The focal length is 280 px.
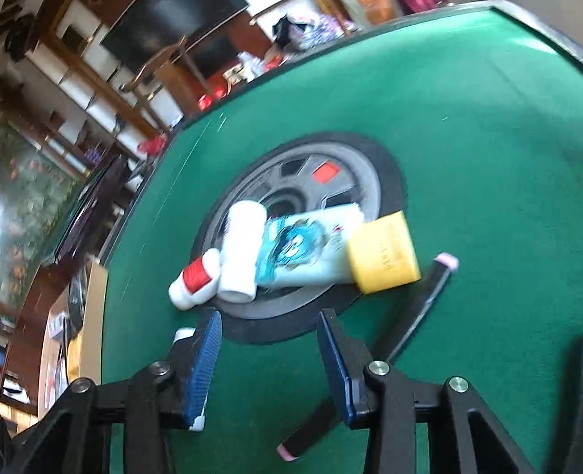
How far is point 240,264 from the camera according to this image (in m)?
0.191

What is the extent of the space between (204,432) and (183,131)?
69.2 cm

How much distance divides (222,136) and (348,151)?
0.950ft

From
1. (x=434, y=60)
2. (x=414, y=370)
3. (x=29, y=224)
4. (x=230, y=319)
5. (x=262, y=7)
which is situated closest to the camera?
(x=414, y=370)

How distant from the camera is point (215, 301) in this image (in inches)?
9.04

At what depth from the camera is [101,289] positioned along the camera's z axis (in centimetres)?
37.8

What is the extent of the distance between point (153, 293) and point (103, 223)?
5.544 feet

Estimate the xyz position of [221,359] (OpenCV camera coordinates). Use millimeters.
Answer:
(-52, 93, 192)

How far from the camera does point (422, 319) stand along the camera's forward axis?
13.1 cm

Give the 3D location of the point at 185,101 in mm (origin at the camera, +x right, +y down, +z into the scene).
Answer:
(-435, -574, 1007)

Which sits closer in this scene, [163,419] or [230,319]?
[163,419]

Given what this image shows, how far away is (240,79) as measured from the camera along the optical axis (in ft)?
6.678

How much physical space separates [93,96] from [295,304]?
10.848 ft

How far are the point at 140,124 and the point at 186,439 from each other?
3112 millimetres

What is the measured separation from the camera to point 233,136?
42.4 centimetres

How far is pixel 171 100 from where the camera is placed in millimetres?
2388

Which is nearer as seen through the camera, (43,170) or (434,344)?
(434,344)

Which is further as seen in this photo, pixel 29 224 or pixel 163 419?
pixel 29 224

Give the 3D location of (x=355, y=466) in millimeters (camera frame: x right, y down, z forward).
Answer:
(37, 118, 105)

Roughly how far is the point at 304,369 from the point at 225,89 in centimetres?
242.8

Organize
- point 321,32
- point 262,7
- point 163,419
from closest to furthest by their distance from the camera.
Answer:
point 163,419 < point 321,32 < point 262,7

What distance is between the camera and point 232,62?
76.93 inches

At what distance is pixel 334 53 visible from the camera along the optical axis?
41.9cm
